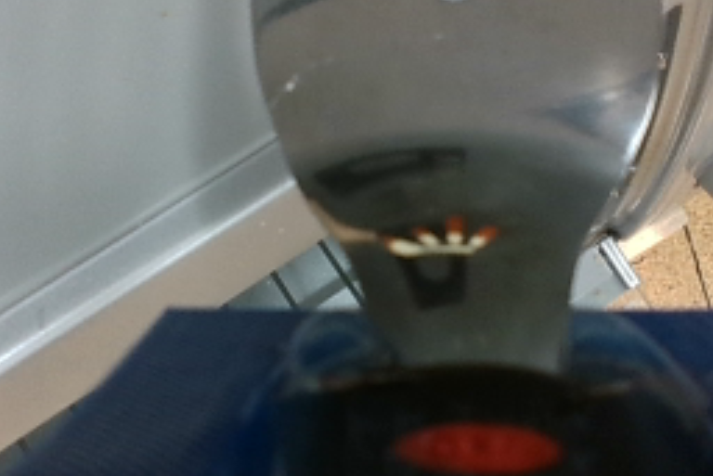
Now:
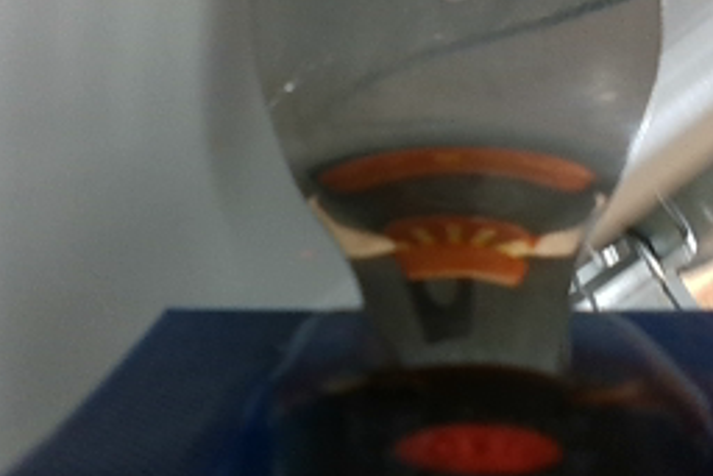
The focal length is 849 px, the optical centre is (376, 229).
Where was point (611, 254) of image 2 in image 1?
hidden
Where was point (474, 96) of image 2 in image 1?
moved
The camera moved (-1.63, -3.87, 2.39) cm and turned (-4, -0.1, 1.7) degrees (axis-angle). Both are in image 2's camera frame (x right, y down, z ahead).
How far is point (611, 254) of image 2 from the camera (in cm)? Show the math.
Match in image 1: hidden, so can't triangulate
Depth by eye ~ 26.4 cm
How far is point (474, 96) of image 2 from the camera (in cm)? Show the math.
Match in image 1: it moved, so can't triangulate
Depth by eye ~ 10.1 cm
